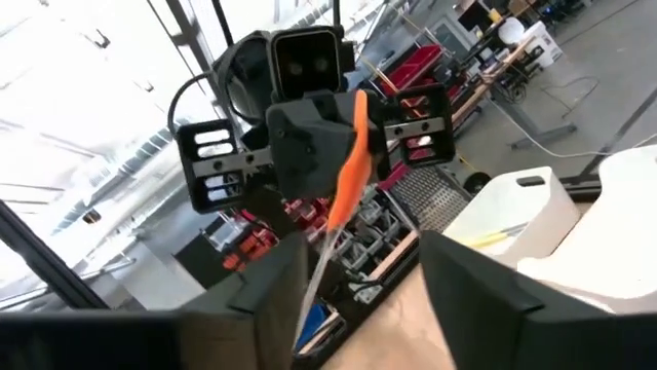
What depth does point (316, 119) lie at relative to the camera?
0.191 m

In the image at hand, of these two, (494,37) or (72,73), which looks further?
(494,37)

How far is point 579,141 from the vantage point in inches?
89.99

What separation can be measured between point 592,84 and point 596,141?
3.387 ft

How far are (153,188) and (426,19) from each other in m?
4.113

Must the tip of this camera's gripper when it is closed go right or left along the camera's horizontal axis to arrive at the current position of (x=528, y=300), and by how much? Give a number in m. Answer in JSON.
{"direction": "right", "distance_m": 0.026}

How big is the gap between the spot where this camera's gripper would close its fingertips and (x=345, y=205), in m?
0.038

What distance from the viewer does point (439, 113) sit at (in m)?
0.238

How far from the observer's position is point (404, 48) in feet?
14.785

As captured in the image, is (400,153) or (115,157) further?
(115,157)

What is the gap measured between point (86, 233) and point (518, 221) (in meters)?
4.550

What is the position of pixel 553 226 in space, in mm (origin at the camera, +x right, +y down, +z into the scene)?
(307, 54, 450)

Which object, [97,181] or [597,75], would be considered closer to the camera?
[597,75]

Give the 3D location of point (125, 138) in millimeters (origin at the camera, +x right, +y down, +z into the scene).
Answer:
(-2197, -524, 3549)

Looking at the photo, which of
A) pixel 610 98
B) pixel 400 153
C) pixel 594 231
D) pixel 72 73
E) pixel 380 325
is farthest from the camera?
pixel 72 73

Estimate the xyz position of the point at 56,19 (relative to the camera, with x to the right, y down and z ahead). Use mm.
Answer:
(-1964, -1208, 2366)

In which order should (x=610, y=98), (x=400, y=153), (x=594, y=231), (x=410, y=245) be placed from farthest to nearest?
1. (x=610, y=98)
2. (x=410, y=245)
3. (x=594, y=231)
4. (x=400, y=153)

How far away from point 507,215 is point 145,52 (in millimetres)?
3388

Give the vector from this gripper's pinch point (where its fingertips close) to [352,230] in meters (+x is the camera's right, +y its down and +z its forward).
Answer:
(0.151, 0.289, 2.226)

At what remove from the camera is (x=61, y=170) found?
129.66 inches

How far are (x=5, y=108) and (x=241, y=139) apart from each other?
3.453m

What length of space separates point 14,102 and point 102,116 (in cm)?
65.9

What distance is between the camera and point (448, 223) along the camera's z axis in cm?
64.6

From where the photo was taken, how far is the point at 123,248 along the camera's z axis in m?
4.019

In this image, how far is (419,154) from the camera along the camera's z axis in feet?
0.815

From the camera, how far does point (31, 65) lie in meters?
2.476

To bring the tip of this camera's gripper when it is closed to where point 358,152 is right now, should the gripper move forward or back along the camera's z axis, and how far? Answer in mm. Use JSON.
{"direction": "forward", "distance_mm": 35}
